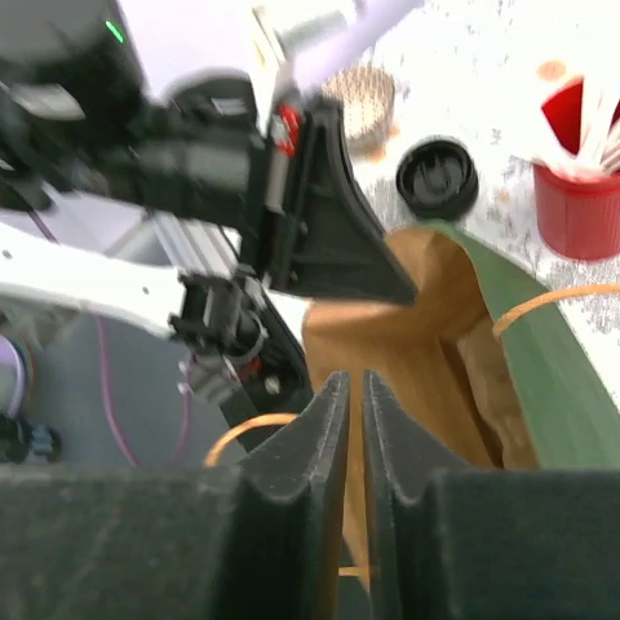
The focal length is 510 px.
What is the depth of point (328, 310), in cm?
30.7
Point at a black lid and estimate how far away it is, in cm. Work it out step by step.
Location: (438, 184)
Endpoints: (397, 179), (477, 179)
Size in pixels = 477 - 397 = 80 px
Physical size ≈ 9.2 cm
Depth = focal length · physical size / size in pixels = 510 · 9.2 / 80 = 58.6 cm
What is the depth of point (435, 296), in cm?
33.6
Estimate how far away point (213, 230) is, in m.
0.75
